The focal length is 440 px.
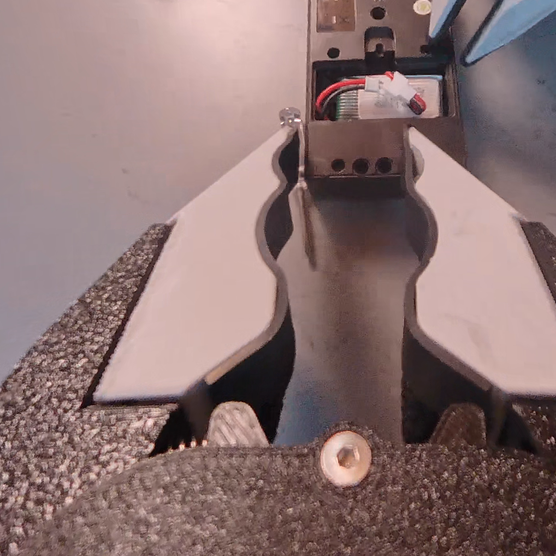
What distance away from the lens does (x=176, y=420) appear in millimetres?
70

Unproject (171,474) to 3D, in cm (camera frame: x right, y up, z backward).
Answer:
(-1.1, -2.1, -6.0)

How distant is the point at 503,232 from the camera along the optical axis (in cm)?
8.6

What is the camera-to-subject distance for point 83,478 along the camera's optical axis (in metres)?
0.066

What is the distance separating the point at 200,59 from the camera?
0.189 metres

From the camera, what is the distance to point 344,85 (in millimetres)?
152

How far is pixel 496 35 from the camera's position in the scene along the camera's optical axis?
126mm

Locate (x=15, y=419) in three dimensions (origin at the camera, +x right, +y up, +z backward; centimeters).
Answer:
(-3.4, -1.7, -7.3)

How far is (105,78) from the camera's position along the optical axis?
19.7cm

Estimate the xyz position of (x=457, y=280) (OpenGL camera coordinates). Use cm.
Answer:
(3.3, 0.0, -7.9)

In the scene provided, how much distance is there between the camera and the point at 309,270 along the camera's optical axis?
16.9cm

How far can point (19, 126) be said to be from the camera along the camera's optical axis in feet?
0.661
